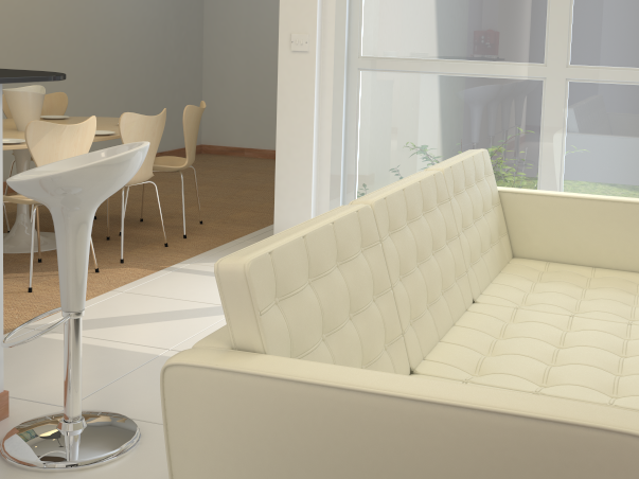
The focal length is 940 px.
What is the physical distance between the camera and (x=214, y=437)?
6.26ft

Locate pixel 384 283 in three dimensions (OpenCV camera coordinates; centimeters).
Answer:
(18, 12, 262)

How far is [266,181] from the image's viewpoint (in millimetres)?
8992

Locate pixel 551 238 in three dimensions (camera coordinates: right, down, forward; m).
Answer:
(1.01, 0.00, 4.04)

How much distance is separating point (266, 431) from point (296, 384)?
12 centimetres

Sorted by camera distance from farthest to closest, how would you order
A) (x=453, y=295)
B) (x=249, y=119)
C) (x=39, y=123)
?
1. (x=249, y=119)
2. (x=39, y=123)
3. (x=453, y=295)

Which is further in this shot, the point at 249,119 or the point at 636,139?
the point at 249,119

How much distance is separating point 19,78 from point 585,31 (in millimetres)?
3338

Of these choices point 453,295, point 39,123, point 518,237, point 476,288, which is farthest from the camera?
point 39,123

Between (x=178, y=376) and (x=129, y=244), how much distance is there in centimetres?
447

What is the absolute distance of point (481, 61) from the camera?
5.51m

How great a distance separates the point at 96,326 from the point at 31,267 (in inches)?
31.1

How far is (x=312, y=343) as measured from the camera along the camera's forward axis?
215 cm

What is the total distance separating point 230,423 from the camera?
1.89m

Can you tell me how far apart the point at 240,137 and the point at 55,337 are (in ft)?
21.5

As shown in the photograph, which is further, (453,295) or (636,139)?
(636,139)

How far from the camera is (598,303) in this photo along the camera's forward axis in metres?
3.44

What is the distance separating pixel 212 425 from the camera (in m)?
1.90

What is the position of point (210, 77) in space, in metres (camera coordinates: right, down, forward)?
(-1.25, -1.85, 10.74)

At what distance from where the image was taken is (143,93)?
31.8 feet

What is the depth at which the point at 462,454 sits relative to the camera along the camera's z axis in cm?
172

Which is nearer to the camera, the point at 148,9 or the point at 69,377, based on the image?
the point at 69,377

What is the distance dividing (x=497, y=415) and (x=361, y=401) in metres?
0.25
